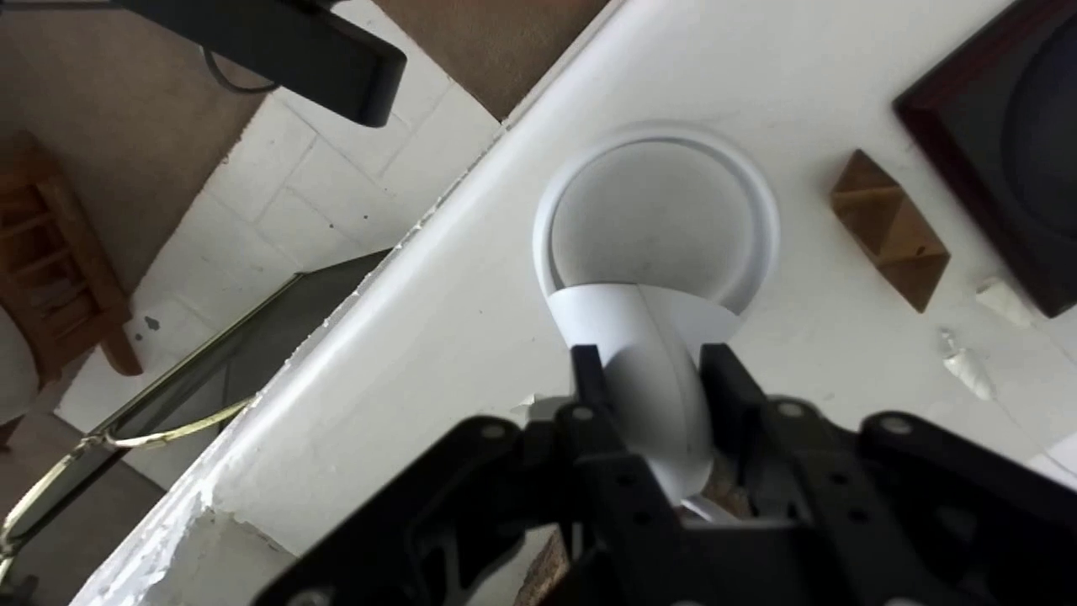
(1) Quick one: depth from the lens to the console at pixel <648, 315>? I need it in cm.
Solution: 18.7 centimeters.
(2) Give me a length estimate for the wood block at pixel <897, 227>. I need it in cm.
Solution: 6.0 centimeters.
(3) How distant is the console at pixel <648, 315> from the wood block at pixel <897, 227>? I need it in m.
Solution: 0.114 meters.
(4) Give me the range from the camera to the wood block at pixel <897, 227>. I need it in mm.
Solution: 230 millimeters.
